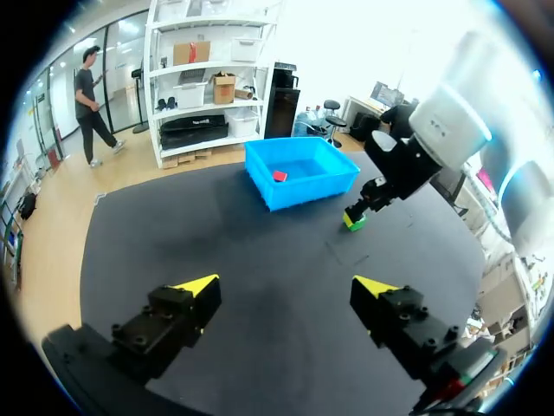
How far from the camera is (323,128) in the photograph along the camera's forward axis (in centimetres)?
208.2

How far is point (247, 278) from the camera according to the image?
0.253 metres

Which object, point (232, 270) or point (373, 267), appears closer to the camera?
point (232, 270)

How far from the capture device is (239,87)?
162.5cm

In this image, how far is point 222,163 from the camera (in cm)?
168.4

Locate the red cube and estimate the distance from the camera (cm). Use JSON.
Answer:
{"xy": [280, 174], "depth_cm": 38.6}

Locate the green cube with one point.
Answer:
(353, 220)

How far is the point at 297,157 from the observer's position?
48.8 centimetres

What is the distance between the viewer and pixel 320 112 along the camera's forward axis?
2.191 m

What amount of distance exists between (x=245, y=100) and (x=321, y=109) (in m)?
1.199

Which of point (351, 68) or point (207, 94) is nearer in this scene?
point (207, 94)

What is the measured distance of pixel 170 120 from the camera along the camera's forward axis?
1.499 metres

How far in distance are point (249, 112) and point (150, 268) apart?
194.7 cm

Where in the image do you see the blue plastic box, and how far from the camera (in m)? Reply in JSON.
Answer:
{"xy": [295, 193], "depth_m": 0.349}

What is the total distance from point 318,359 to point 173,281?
23.6cm

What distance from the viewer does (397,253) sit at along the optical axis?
333 mm

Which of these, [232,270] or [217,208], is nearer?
[232,270]

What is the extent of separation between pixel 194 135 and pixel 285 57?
139.0cm

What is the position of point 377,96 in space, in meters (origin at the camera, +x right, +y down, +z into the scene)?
(1.444, -1.798, 2.154)

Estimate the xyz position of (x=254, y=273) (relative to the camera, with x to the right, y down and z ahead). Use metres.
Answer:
(-0.046, 0.093, 0.262)
